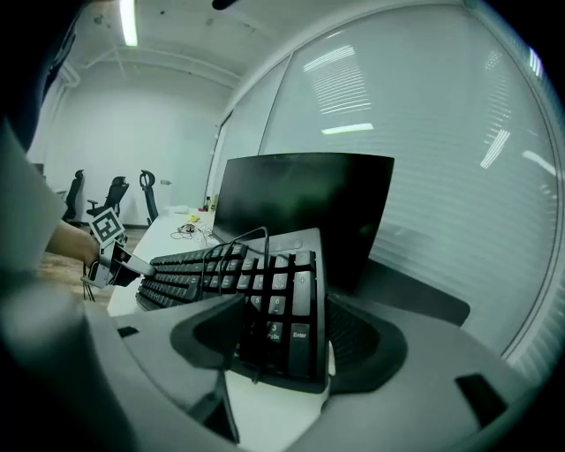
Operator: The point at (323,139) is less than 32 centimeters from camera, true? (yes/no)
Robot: No.
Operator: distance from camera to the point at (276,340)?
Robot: 7.5 centimeters.
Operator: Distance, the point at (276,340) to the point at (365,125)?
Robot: 53.6 centimeters.
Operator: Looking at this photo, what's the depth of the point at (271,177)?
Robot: 37.3 centimeters.
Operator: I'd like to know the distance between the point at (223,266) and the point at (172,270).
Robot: 9.4 centimeters.
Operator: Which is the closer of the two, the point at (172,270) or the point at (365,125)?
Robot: The point at (172,270).
